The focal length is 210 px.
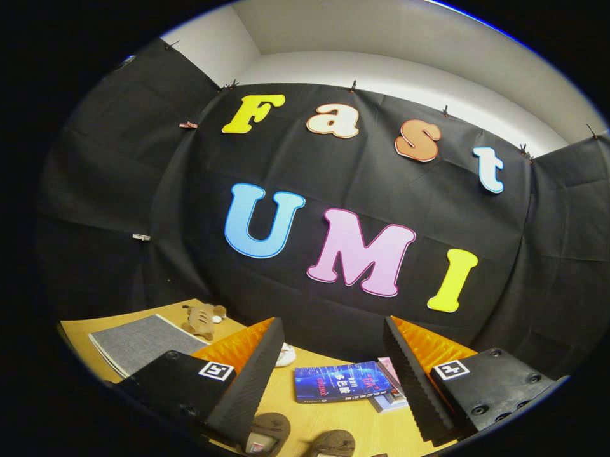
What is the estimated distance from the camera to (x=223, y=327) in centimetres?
70.6

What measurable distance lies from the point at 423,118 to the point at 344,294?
103.3 centimetres

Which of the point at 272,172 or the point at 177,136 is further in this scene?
the point at 177,136

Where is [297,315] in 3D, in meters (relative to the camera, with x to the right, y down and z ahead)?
(-0.043, 0.399, 0.778)

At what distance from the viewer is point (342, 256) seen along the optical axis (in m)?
0.770

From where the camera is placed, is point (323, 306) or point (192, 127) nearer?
point (323, 306)

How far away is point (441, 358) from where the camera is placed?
2.53 inches

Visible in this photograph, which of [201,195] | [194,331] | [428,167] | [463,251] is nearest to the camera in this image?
[194,331]

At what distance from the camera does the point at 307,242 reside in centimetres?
80.9

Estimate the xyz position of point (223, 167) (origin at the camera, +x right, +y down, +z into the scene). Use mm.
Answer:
(-425, -358, 976)

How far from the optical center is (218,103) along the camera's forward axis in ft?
3.629

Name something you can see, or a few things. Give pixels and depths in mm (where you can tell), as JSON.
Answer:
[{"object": "plush toy", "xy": [202, 319], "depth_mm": 631}, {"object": "book", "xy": [338, 382], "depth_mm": 426}, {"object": "grey mat", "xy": [138, 343]}, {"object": "wooden counter", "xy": [338, 421]}]

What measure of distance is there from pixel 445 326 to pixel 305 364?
60.3 centimetres

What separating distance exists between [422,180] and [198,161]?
1159mm

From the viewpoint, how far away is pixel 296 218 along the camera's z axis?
0.836 meters

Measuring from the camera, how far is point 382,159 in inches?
31.29

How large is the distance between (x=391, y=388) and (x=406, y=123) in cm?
120.7

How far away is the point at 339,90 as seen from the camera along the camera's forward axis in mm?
910
